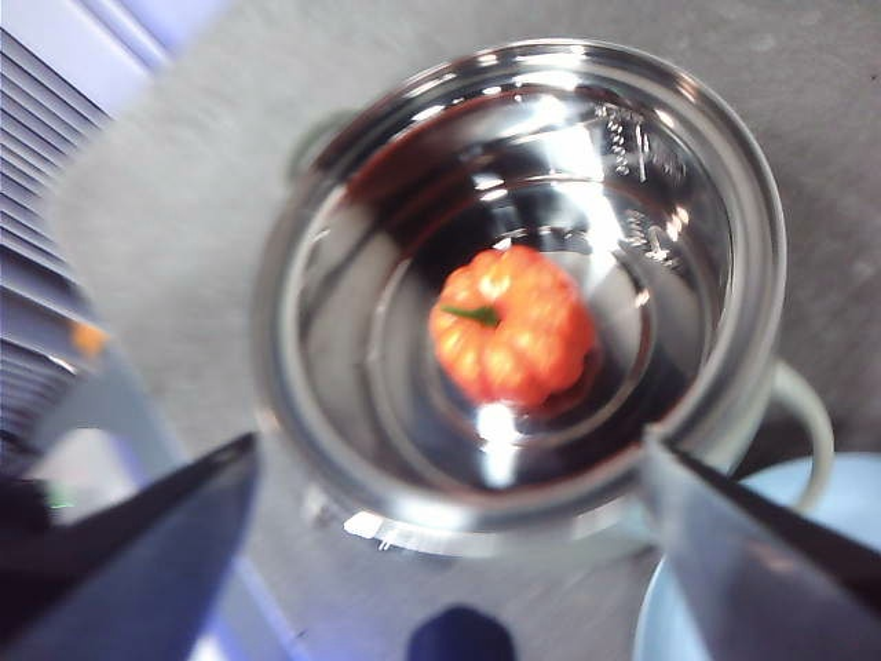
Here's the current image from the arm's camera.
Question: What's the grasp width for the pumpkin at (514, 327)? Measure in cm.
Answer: 7.5 cm

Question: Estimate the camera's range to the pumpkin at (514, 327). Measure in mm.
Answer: 289 mm

